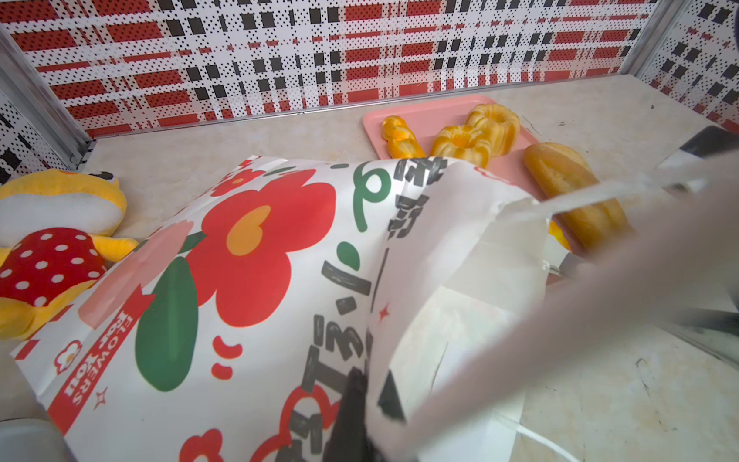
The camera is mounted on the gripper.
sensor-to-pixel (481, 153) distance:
41.1 centimetres.
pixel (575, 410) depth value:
26.3 centimetres.
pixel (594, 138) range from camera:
51.5 centimetres.
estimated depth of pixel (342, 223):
13.8 centimetres.
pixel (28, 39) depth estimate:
40.4 centimetres.
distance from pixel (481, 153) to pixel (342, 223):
33.7 centimetres.
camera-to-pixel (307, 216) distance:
14.2 centimetres.
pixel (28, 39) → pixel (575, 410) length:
78.7 centimetres.
